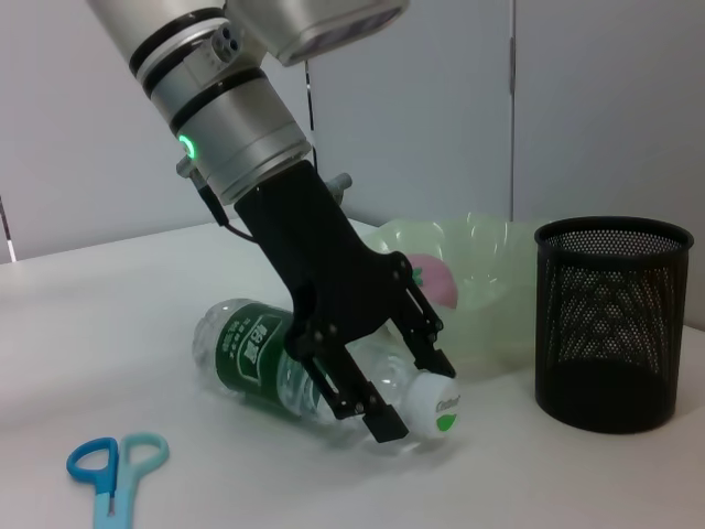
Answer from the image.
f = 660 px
What's the camera's distance to the spot at pixel x=127, y=425? Write numbers in words.
Answer:
forty-one centimetres
Quick one: the spot at pixel x=149, y=434 or the spot at pixel x=614, y=201, which is farther out from the camera?
Answer:
the spot at pixel x=614, y=201
Is it the spot at pixel x=40, y=32 or the spot at pixel x=161, y=391 that's farther from the camera?
Answer:
the spot at pixel x=40, y=32
